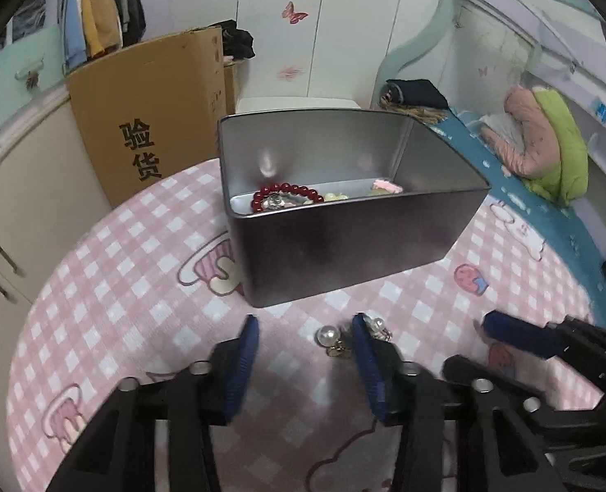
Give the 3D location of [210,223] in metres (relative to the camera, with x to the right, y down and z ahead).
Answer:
(-0.066, -0.017, 0.171)

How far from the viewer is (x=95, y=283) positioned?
131 mm

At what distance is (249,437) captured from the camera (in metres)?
0.091

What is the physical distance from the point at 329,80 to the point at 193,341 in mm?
1453

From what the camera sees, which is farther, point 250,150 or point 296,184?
point 296,184

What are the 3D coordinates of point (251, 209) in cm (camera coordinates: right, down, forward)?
(-3.6, -2.6, 17.6)

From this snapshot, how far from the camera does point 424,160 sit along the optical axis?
169 millimetres

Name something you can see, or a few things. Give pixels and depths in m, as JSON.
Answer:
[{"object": "pearl earring", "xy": [325, 336], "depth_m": 0.121}, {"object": "pink checked cloth", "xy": [113, 294], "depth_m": 0.129}, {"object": "metal tin", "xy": [347, 245], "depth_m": 0.112}]

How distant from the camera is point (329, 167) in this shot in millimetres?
192

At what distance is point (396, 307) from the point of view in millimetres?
140

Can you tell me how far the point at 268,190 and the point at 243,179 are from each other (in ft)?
0.068

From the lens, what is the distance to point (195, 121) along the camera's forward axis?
0.609m

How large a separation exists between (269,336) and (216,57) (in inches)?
33.70

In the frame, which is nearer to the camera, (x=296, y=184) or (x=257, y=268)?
(x=257, y=268)

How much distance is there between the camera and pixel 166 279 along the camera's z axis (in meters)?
0.140

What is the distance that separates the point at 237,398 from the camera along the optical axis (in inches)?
2.77

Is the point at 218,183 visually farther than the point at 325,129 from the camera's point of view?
Yes

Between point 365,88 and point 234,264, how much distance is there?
1.474 meters
